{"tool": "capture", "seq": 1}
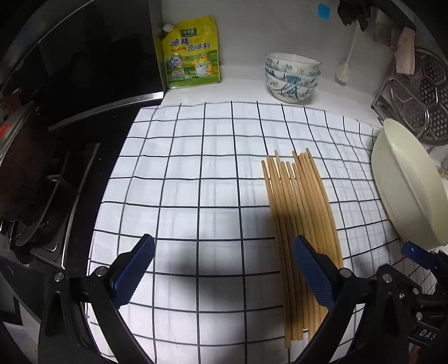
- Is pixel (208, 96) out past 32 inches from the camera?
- no
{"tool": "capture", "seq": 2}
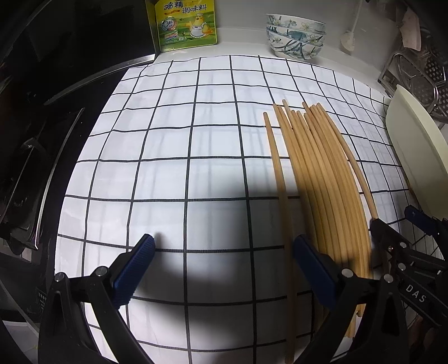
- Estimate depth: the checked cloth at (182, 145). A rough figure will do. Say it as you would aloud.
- six inches
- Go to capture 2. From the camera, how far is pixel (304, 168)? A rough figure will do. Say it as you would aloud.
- six inches
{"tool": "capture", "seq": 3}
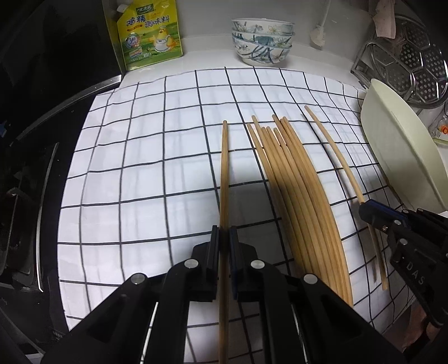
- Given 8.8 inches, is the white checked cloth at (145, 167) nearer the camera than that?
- yes
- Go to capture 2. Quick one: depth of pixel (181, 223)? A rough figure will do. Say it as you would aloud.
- five inches
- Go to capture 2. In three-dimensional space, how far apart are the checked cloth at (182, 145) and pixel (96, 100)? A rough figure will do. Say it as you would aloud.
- nine inches
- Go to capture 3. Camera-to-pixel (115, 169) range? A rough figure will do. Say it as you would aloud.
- six inches
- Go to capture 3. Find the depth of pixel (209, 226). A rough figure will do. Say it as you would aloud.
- six inches
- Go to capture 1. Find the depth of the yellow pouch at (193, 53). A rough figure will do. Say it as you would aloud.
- twelve inches
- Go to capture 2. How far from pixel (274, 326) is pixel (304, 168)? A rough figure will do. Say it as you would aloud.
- five inches
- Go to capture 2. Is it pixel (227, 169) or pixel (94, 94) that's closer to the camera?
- pixel (227, 169)
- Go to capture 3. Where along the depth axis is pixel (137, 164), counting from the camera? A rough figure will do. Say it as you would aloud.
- six inches
